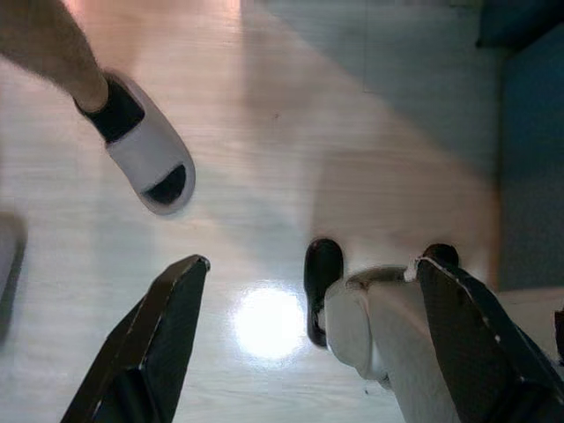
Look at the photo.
Query: Measure the grey-and-white slide sandal @ (145, 150) to the pale glossy floor @ (265, 159), straight line.
Result: 19.6 centimetres.
Query: Measure pixel (153, 192) to pixel (27, 213), straight line.
Result: 23.0 centimetres.
Query: Measure pixel (508, 322) to pixel (293, 345), straight line.
Result: 60.1 centimetres.
Query: Measure pixel (324, 18) to pixel (130, 87), straight line.
Result: 35.7 centimetres.
Query: Which is the more distant of pixel (324, 18) and pixel (508, 322)?
Result: Pixel (324, 18).
Query: Tell me the distance from the camera to pixel (130, 87).
Result: 59.1 centimetres.
